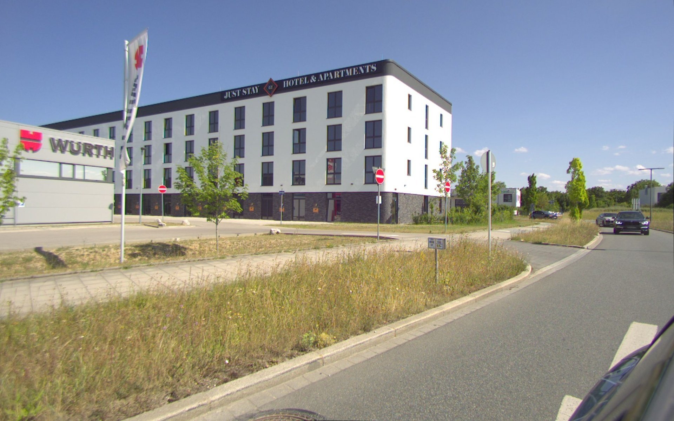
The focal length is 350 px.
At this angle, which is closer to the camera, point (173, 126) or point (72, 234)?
point (72, 234)

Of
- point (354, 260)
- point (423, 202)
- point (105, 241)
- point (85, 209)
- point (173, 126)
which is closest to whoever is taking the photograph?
point (354, 260)

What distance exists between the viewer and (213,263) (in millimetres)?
8151

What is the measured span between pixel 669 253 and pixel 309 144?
93.0 ft

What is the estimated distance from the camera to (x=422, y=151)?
122 ft

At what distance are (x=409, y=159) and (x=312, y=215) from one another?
11.1 metres

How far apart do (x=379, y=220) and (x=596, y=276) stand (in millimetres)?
24262

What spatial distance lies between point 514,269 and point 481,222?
22.8 metres

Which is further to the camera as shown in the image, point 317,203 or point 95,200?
point 317,203

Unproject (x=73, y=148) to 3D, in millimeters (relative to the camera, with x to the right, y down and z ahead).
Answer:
(-19347, -4129, 26034)

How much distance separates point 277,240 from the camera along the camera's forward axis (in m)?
16.5

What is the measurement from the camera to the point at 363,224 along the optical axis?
93.4 ft

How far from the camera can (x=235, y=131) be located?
39937mm

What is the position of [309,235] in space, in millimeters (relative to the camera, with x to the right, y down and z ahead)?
(-1164, 1412, 17351)

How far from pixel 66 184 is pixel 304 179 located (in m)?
19.8

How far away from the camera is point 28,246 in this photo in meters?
14.2

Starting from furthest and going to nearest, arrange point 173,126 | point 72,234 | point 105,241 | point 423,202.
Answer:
point 173,126 > point 423,202 > point 72,234 > point 105,241

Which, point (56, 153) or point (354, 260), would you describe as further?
point (56, 153)

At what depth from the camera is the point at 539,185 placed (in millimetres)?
57566

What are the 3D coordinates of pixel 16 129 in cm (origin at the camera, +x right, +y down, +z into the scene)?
(-2092, -488, 2306)

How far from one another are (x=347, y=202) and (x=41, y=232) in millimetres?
22567

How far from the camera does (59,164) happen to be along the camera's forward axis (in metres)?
25.4

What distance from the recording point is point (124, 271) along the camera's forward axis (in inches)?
282
